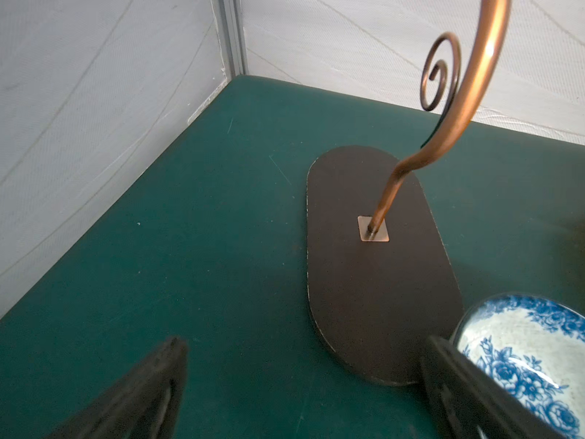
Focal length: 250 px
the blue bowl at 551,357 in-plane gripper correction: 15.3 centimetres right and 5.7 centimetres down
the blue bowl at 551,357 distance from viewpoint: 15.3 centimetres
